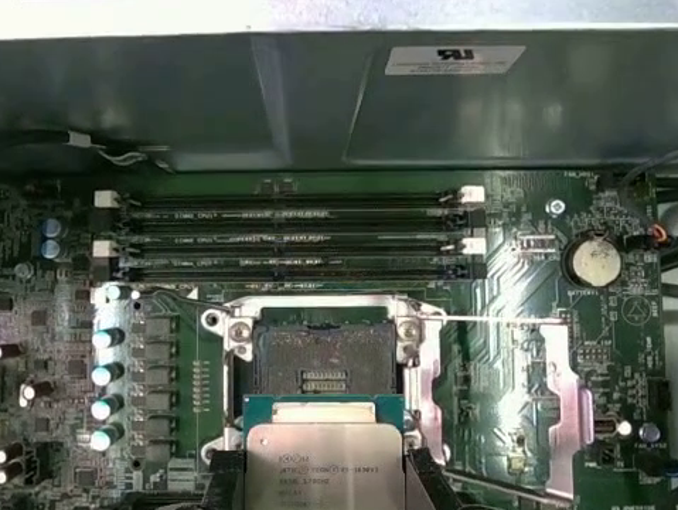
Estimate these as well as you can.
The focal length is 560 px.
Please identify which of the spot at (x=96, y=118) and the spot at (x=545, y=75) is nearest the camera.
spot at (x=545, y=75)
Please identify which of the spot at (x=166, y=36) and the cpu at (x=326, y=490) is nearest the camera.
spot at (x=166, y=36)
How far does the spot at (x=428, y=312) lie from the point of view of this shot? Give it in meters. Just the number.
0.238
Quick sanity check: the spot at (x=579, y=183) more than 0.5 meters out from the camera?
No.
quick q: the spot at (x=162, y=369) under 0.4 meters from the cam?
Yes.
